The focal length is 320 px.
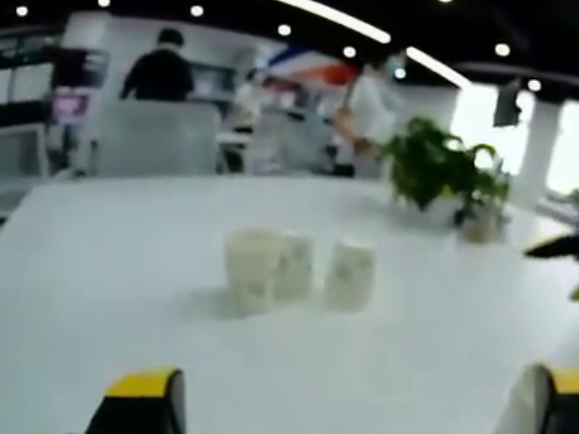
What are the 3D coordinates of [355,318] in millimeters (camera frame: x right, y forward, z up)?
(80, 379, -126)

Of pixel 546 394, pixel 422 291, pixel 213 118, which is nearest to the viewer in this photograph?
pixel 546 394

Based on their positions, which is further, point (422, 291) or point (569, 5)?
point (569, 5)

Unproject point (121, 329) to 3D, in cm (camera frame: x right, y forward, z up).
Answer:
(-18.8, 29.7, -11.5)

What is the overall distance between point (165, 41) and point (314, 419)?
2631 millimetres

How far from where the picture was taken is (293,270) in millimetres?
404

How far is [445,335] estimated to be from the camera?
1.134ft

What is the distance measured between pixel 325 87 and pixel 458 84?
7.844ft

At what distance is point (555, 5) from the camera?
1.84 metres

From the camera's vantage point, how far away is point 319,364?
0.954 feet

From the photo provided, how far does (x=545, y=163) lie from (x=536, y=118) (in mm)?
764

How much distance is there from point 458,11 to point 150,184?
4038 millimetres

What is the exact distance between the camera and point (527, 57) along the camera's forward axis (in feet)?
10.99

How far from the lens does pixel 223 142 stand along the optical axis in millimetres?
2889

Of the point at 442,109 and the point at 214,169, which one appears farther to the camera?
the point at 442,109

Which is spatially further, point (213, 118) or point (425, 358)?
point (213, 118)

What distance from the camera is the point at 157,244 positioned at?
1.700ft

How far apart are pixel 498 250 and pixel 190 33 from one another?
16.515ft

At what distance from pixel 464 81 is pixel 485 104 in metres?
0.59

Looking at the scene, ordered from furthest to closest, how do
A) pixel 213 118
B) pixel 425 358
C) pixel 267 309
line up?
pixel 213 118, pixel 267 309, pixel 425 358

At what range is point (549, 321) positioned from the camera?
375 millimetres

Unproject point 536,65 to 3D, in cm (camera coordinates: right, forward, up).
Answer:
(347.5, 327.0, 238.2)

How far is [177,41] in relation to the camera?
2.13 meters
